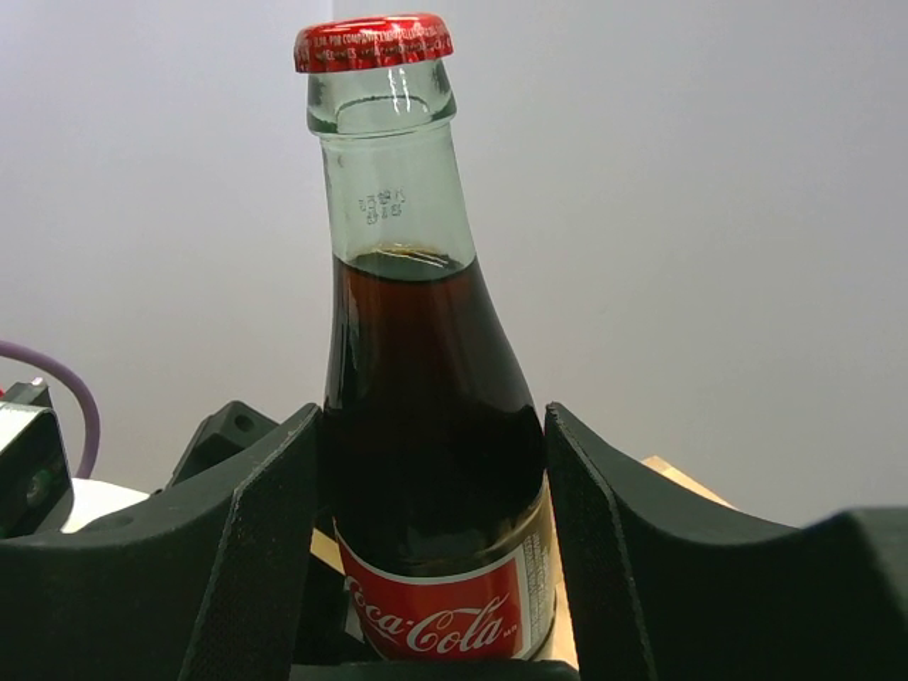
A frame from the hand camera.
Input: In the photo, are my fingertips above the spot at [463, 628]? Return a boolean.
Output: True.
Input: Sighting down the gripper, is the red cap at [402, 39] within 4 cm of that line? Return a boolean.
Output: False
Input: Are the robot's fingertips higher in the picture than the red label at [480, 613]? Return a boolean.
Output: True.
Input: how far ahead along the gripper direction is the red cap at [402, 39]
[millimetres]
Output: Close to 30 mm.
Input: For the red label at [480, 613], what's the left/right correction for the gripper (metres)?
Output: It's 0.011 m to the right.
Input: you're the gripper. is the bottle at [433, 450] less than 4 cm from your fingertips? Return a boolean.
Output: True
